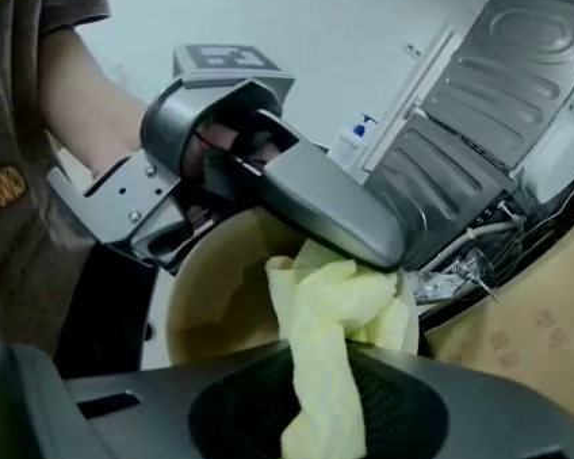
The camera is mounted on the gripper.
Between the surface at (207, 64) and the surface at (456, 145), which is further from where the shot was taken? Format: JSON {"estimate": "surface at (456, 145)"}
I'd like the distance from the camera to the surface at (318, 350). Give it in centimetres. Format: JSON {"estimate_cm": 6.6}
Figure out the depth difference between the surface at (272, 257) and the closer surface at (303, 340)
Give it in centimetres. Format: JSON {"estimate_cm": 5.6}
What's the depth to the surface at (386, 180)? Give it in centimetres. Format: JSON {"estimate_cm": 76.9}
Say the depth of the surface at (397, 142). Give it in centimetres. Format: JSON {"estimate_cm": 73.0}
